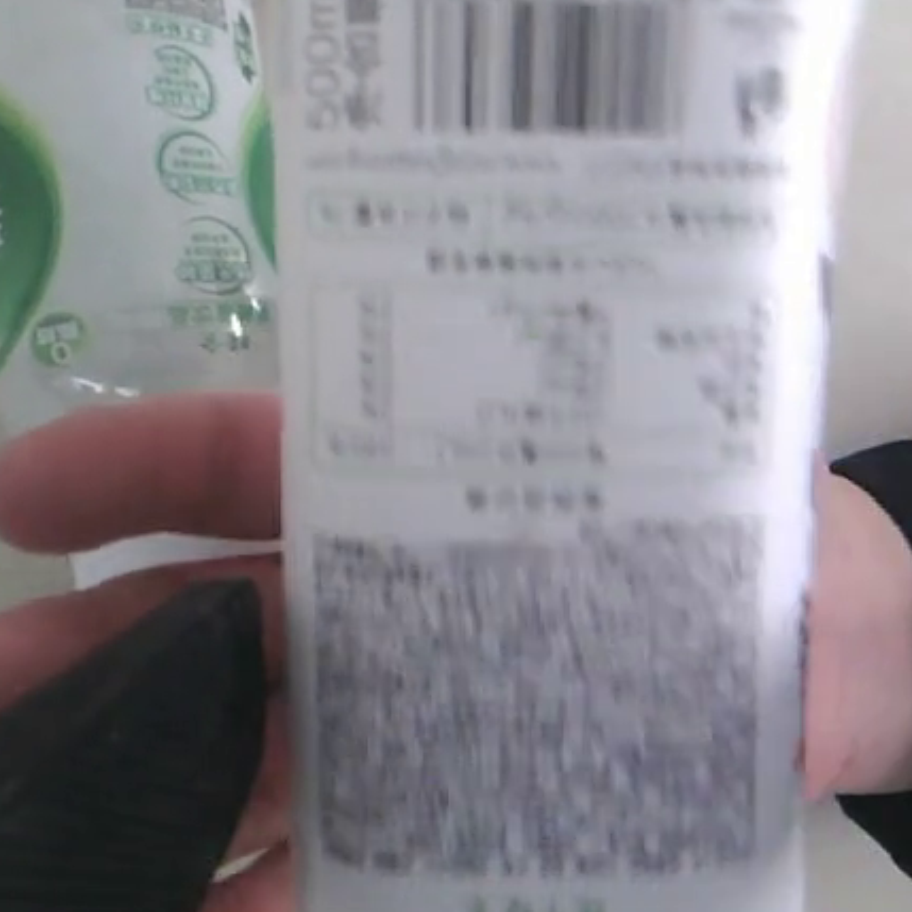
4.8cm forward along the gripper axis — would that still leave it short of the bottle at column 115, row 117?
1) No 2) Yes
2
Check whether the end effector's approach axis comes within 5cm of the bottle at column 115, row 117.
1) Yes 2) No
2
